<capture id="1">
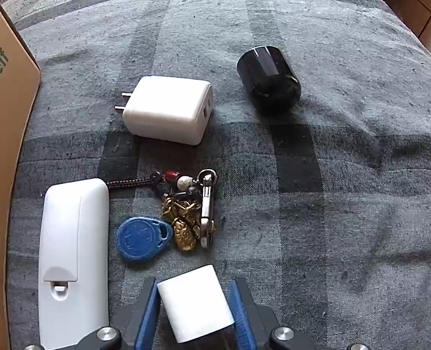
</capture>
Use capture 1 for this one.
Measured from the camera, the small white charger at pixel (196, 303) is 0.098 metres away.
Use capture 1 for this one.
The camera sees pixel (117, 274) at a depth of 0.130 metres.
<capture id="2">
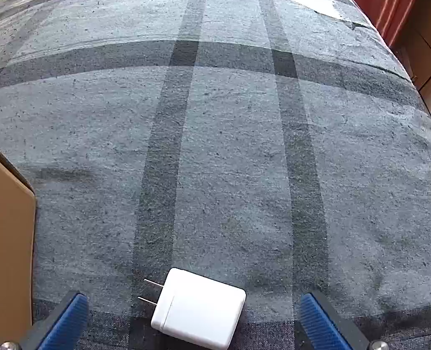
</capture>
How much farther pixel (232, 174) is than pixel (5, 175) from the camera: 0.067 metres.
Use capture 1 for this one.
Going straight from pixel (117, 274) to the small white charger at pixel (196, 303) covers 0.057 metres.
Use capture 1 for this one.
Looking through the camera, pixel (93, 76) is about 0.199 metres away.
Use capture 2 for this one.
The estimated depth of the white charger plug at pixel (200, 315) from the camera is 0.134 metres.
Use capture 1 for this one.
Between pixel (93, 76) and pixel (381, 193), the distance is 0.242 metres.
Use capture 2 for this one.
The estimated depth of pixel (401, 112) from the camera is 0.264 metres.
